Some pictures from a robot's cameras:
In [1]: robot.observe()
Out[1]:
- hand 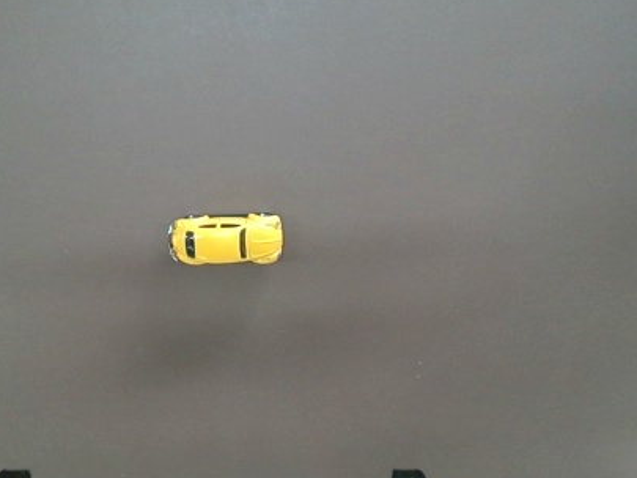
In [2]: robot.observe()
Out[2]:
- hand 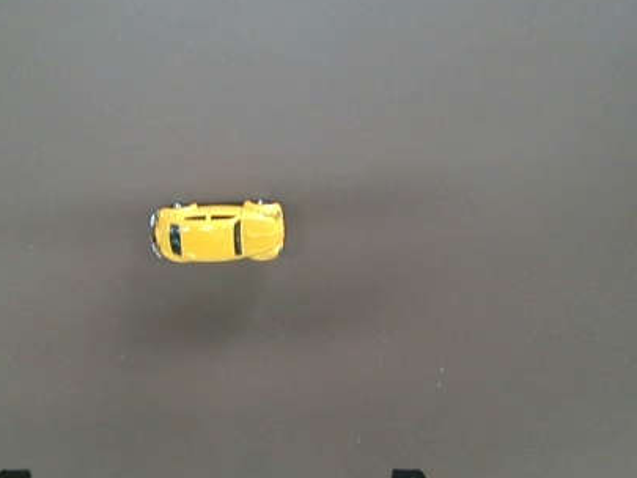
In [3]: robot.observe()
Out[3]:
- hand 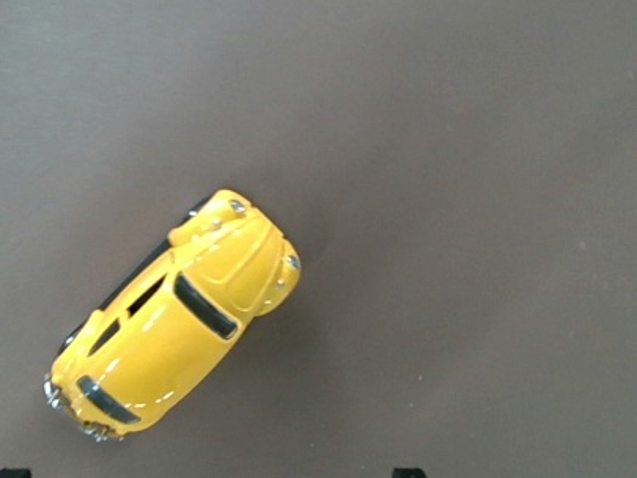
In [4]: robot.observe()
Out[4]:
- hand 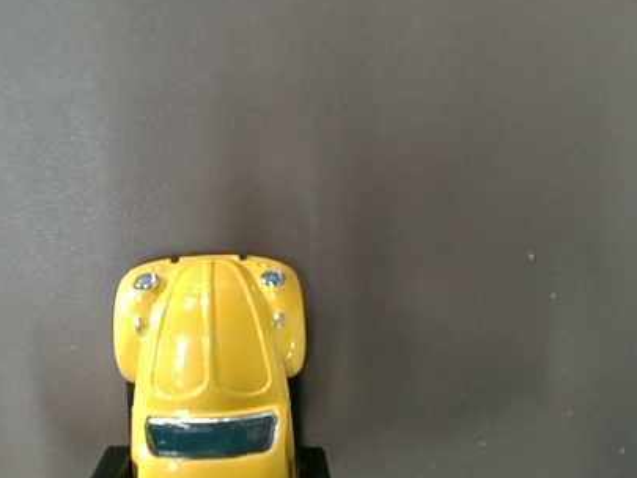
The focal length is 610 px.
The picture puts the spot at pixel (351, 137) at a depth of 7 inches.
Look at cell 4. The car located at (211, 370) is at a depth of 5 inches.
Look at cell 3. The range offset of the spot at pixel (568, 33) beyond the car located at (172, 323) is 2 inches.
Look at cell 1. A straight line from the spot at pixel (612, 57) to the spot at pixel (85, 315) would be 22 inches long.
